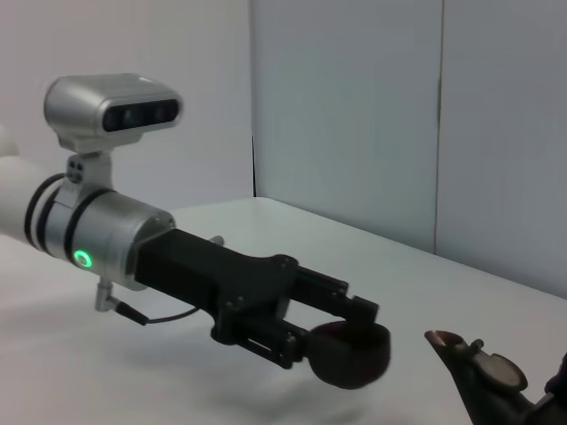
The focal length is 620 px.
the teapot seen at column 530, row 410 camera depth: 243 millimeters.
depth to the point at column 259, row 133: 996 millimeters.
camera distance difference the point at column 216, row 103 vs the point at column 344, row 402: 536 millimeters.
the point at column 508, row 169 depth from viewpoint: 631 millimeters.
depth reading for the point at column 45, row 30: 802 millimeters.
the point at column 139, row 197 distance from lens: 923 millimeters.
estimated 3D distance, the teapot seen at column 530, row 410 to the point at column 259, row 133: 791 millimeters.
depth reading for the point at column 43, row 124: 825 millimeters.
